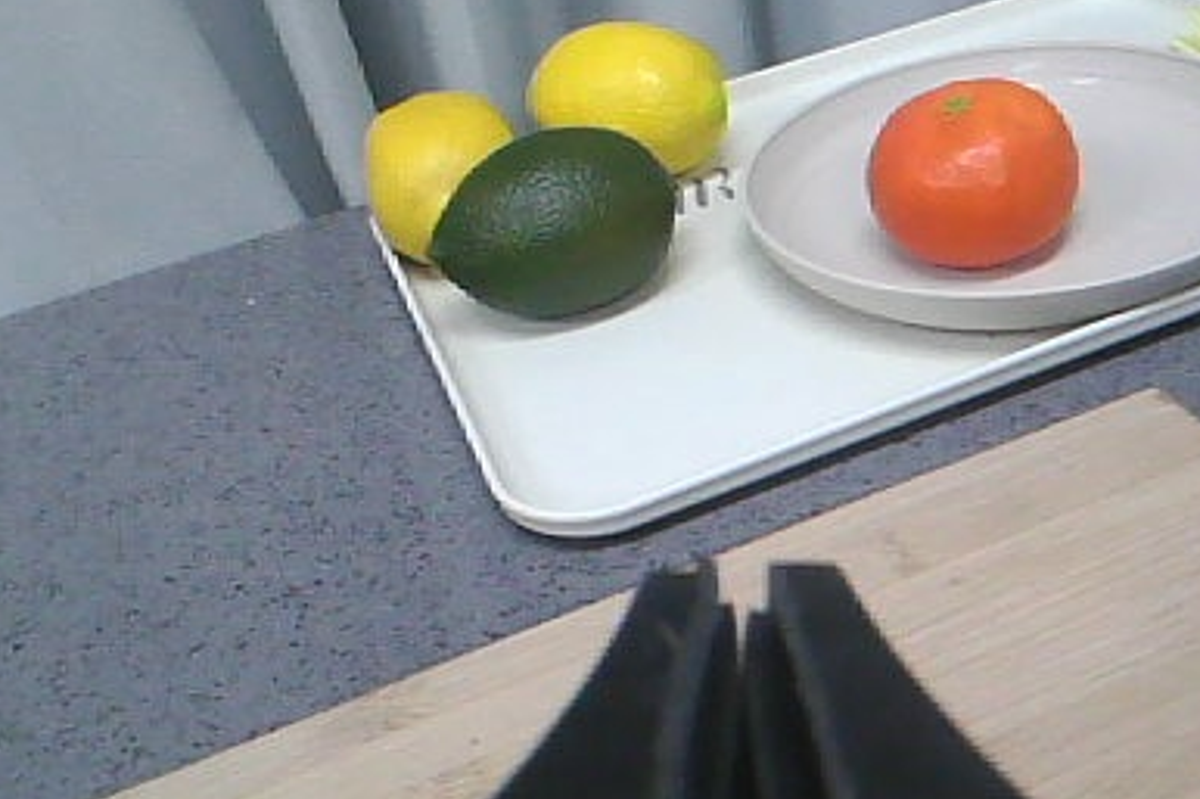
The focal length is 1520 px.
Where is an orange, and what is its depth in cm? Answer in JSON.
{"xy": [974, 163], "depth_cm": 49.4}
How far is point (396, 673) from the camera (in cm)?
40.8
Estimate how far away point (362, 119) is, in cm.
65.9
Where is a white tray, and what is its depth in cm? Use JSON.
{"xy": [719, 380], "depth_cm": 49.7}
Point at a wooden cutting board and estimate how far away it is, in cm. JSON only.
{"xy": [1167, 645], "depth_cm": 36.0}
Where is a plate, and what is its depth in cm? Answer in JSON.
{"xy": [1189, 147], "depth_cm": 58.5}
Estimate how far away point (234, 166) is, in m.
0.63
